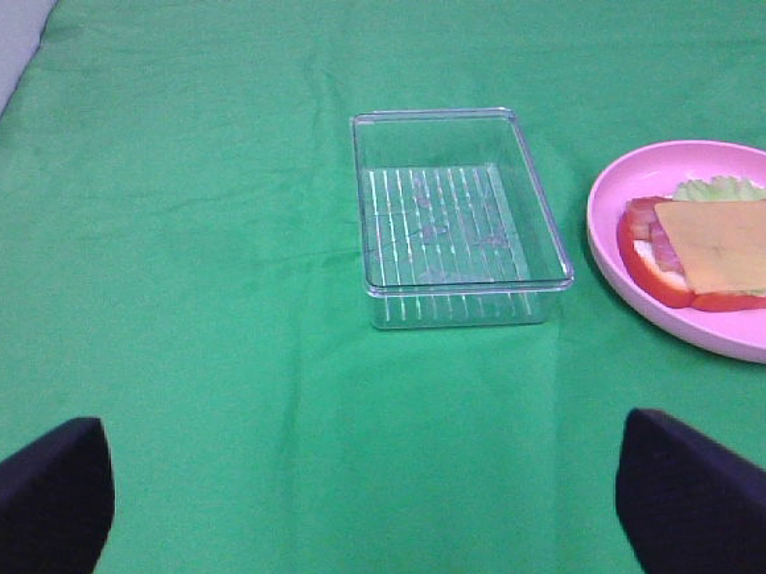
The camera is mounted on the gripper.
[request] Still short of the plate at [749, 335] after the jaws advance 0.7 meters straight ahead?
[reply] No.
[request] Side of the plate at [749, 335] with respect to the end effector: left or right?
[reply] Right.
